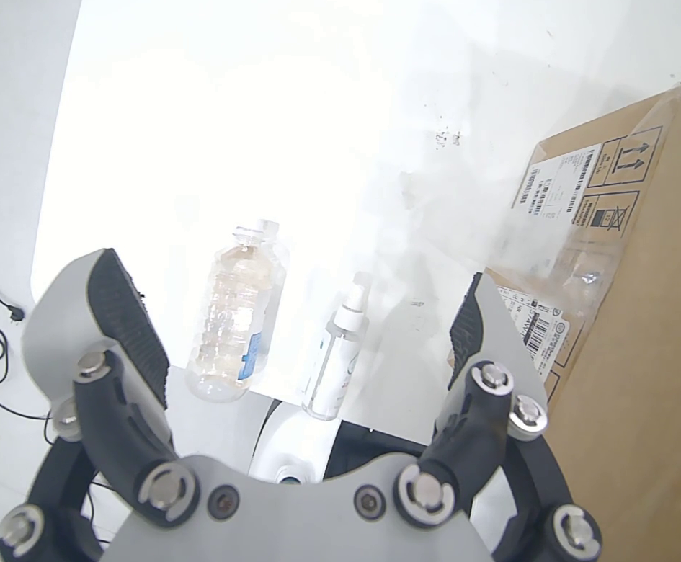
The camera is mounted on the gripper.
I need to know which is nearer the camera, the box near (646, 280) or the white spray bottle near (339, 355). The box
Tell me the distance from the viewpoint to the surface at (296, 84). About 32.5 centimeters
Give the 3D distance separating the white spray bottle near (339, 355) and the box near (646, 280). About 23.6 centimeters
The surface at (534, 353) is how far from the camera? About 23.5 centimeters
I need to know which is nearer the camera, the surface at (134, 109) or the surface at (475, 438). The surface at (475, 438)
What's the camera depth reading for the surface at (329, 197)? About 34.7 centimeters
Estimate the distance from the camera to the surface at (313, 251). About 35.8 centimeters
